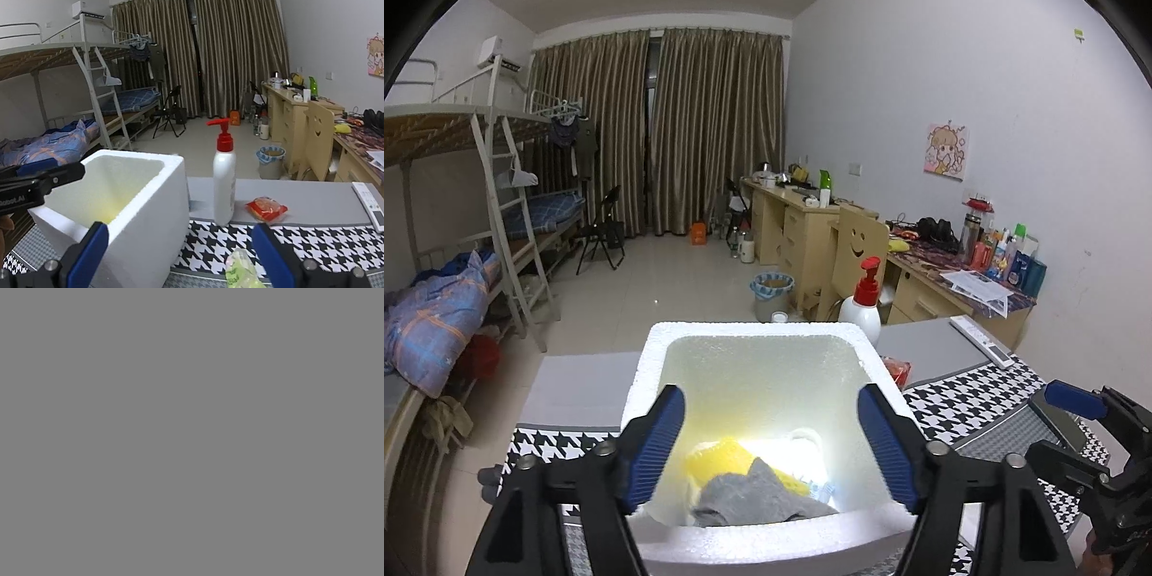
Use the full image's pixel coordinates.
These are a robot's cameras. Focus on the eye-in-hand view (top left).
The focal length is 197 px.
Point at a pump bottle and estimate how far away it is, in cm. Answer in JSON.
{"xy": [224, 183], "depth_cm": 31.8}
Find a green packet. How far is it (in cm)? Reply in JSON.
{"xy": [243, 276], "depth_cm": 23.2}
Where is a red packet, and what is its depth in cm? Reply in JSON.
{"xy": [266, 207], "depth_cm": 35.9}
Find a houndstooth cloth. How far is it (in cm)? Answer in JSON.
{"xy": [323, 241], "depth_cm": 27.9}
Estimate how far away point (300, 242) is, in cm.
29.3
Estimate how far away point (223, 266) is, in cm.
28.6
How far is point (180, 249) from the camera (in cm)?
31.7
